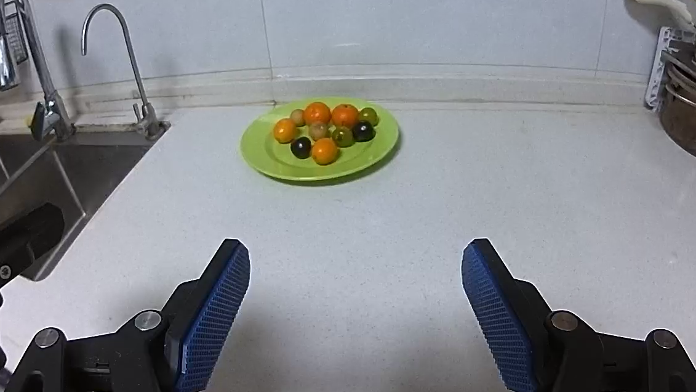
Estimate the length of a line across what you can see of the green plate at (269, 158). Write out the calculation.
Physical size ≈ 21.7 cm
Edge pixels: (240, 145), (398, 133)
Size in pixels = √((398 − 240)² + (145 − 133)²) = 158 px
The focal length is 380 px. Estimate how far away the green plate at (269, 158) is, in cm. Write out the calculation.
Depth = focal length × physical size / size in pixels = 380 × 21.7 / 158 = 52.2 cm
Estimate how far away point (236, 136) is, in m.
0.57
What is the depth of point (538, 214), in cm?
38.3
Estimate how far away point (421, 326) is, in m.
0.28
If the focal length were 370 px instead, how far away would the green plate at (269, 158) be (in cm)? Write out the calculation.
Depth = focal length × physical size / size in pixels = 370 × 21.7 / 158 = 50.8 cm
